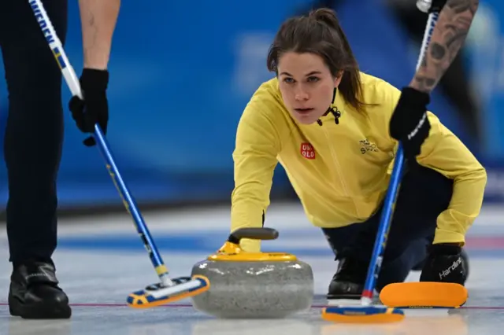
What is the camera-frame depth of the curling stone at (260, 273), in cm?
954.3
